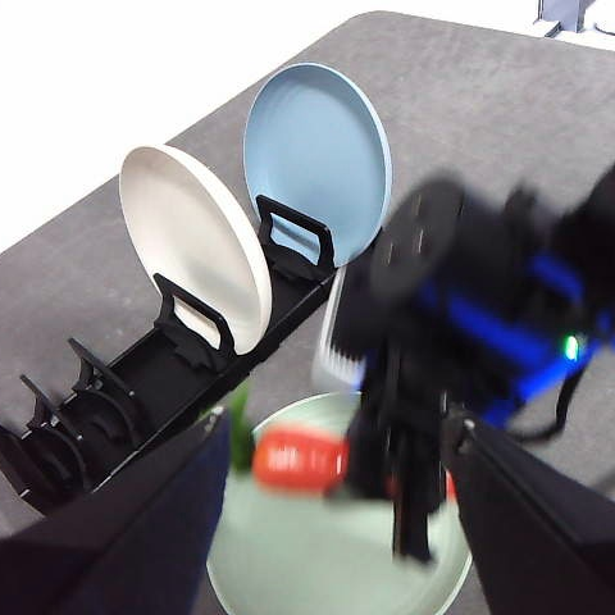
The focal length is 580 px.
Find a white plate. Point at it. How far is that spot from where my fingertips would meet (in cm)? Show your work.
Where the fingertips would meet: at (338, 425), depth ≈ 13.3 cm
White plate: at (195, 245), depth ≈ 55.3 cm
Forward = object depth − fingertip depth = 55.3 − 13.3 = 42.0 cm
Right of the fingertips ≈ -13.6 cm
Down from the fingertips ≈ -8.7 cm
Distance = √(forward² + right² + down²) = √(42.0² + (-13.6)² + (-8.7)²) = 45.0 cm
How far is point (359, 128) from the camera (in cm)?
58.0
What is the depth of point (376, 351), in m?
0.272
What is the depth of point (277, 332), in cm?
58.0
